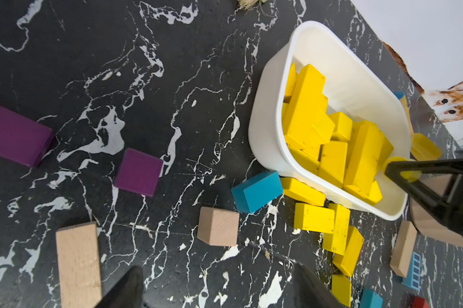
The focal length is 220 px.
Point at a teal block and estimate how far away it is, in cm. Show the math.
Location: (261, 189)
Edges: (235, 204), (280, 180)
Size in the image = sqrt((280 - 235)**2 + (204 - 180)**2) = 51 px
Real size ~ 5.4 cm
Distance = focal length * real size / size in the image = 220 * 5.4 / 51 = 23.3 cm
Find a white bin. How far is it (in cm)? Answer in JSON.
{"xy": [359, 96], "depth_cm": 30.8}
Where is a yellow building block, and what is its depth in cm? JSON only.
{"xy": [314, 218], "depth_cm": 27.2}
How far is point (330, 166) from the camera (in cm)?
27.4
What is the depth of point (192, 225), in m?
0.211
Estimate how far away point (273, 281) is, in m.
0.250
